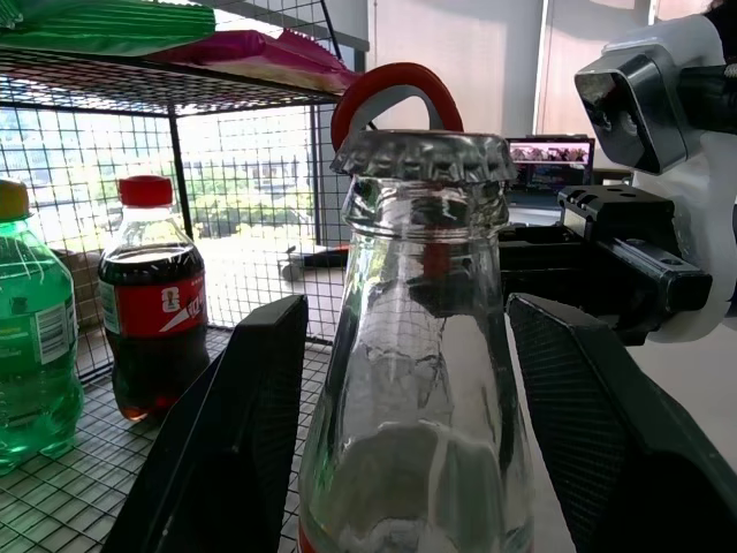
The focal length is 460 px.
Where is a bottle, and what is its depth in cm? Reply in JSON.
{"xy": [152, 265], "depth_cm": 26.5}
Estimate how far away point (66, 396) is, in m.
0.262
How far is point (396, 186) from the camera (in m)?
0.082
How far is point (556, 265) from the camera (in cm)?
15.4
